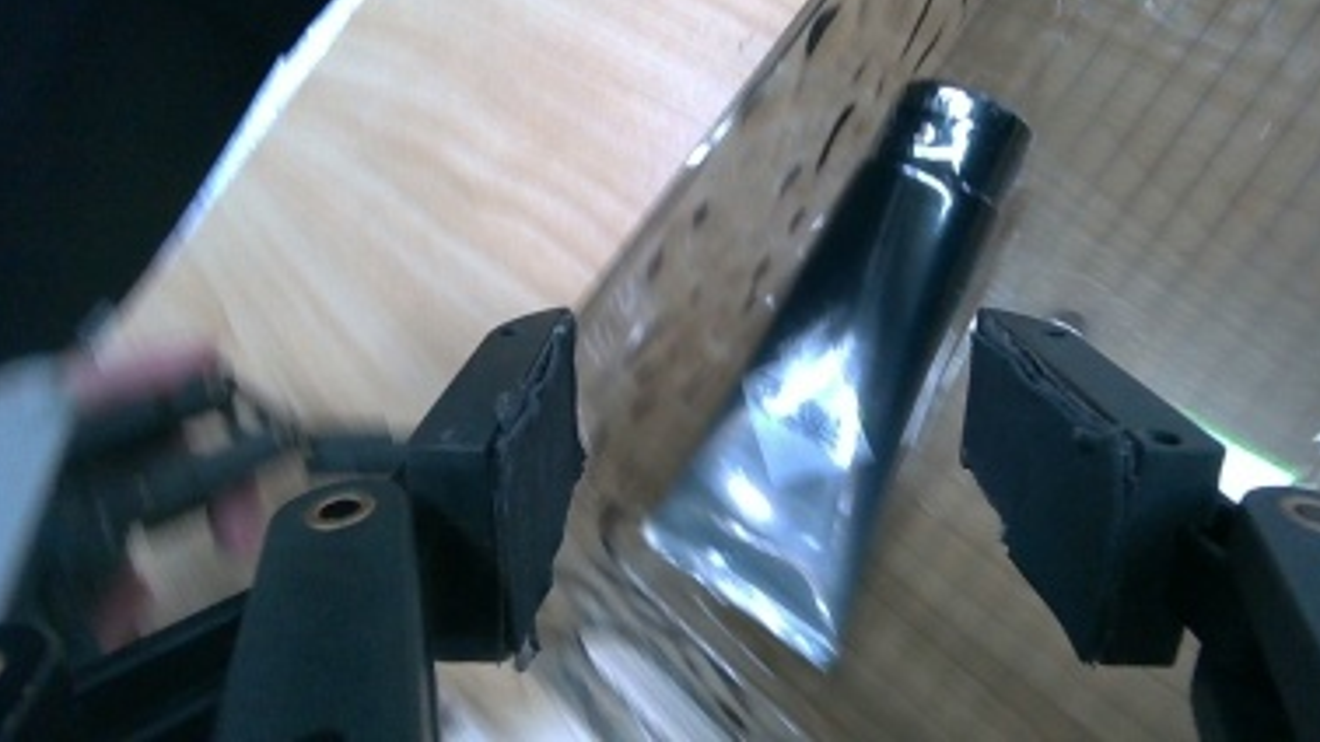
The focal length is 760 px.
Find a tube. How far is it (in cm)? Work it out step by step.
Location: (765, 512)
Edge pixels: (735, 605), (927, 86)
Span in pixels = √((927 - 735)² + (605 - 86)²) = 553 px
Real span ≈ 14.3 cm
Distance = focal length × real span / span in pixels = 760 × 14.3 / 553 = 19.7 cm
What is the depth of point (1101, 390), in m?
0.08
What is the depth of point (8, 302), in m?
0.93
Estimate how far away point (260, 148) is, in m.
0.33
